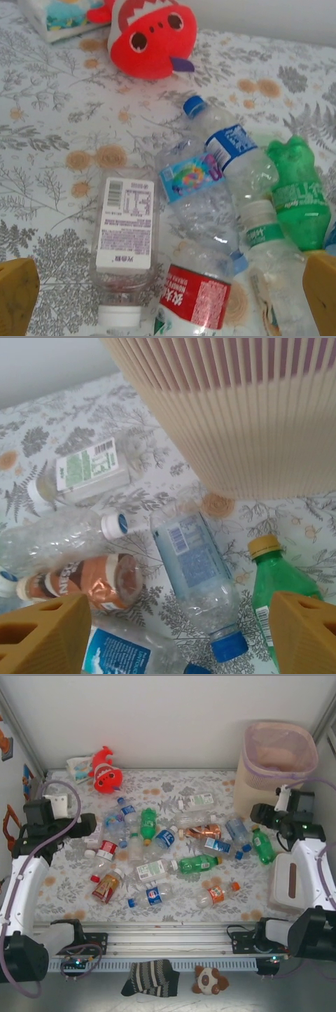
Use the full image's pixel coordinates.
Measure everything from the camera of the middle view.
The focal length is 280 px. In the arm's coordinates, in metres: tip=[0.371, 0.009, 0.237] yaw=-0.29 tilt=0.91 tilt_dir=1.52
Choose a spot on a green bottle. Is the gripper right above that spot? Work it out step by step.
Green bottle: at (279, 583)
Spot straight below the gripper: (243, 618)
Offset right in the picture: about 0.039 m
Offset up in the picture: about 0.027 m
Picture right, in the arm's axes = (cos(yaw), sin(yaw)) = (cos(-0.29), sin(-0.29)) = (0.958, -0.286)
Picture up, in the arm's axes = (-sin(yaw), cos(yaw)) = (0.286, 0.958)
Move = offset right * picture right + offset up * picture up = 0.039 * (0.958, -0.286) + 0.027 * (0.286, 0.958) = (0.045, 0.015) m
Goal = tip + move = (0.371, 0.009) + (0.045, 0.015) = (0.416, 0.024) m
Distance to move = sqrt(0.045^2 + 0.015^2) = 0.047 m
Lined up (within 0.02 m)? 0.047 >= 0.02, so no
